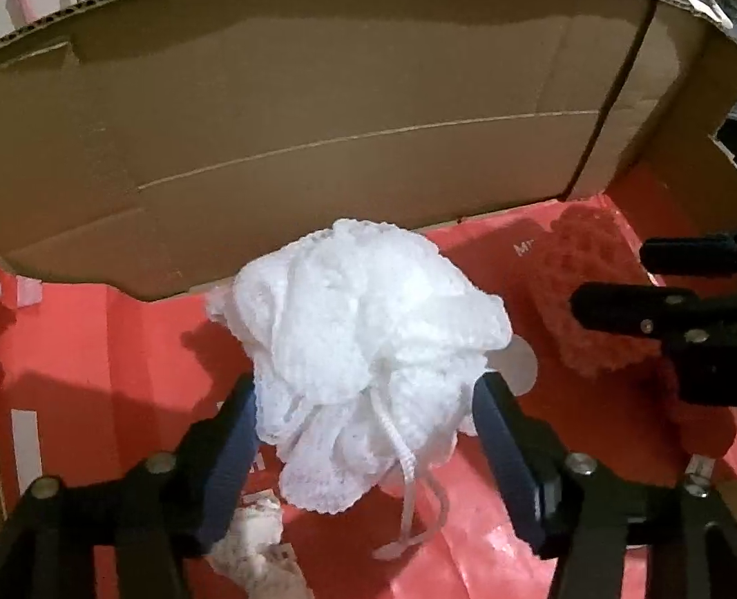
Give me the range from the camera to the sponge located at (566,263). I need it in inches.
6.6 inches
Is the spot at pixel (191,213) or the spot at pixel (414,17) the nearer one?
The spot at pixel (414,17)
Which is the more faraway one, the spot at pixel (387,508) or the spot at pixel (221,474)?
The spot at pixel (387,508)
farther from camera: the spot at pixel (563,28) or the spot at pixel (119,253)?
The spot at pixel (119,253)
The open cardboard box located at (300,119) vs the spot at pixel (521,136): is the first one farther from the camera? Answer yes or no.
No
